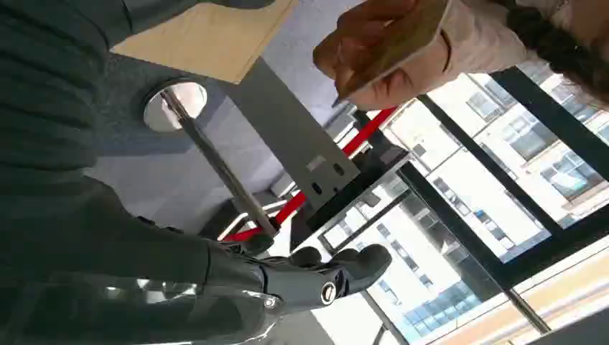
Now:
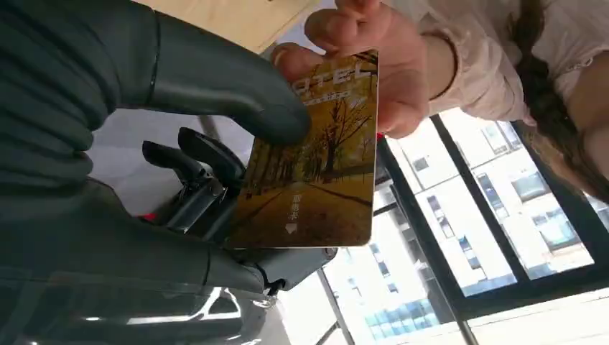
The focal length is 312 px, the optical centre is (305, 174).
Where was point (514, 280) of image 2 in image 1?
[545, 236]
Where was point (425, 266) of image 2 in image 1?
[455, 246]
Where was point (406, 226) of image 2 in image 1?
[425, 211]
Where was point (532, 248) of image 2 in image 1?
[552, 202]
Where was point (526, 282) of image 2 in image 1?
[555, 237]
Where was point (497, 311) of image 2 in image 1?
[536, 274]
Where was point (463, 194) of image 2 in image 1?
[468, 168]
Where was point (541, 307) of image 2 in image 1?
[578, 259]
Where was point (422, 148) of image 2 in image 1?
[416, 134]
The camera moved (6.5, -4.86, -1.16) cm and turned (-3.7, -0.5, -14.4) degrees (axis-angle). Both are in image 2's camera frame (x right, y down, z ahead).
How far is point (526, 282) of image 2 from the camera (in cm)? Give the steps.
In image 1: (555, 237)
Lens distortion: small
Without the rotation = (555, 237) rotated by (3.7, 0.5, 14.4) degrees = (534, 276)
Disparity in x = 534 − 526 = 8 px, too small to triangulate
Estimated depth ≈ 269.4 cm
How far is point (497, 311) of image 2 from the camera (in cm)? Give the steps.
In image 1: (536, 274)
Lens distortion: small
Without the rotation = (536, 274) rotated by (3.7, 0.5, 14.4) degrees = (505, 306)
Disparity in x = 505 − 497 = 8 px, too small to triangulate
Estimated depth ≈ 275.1 cm
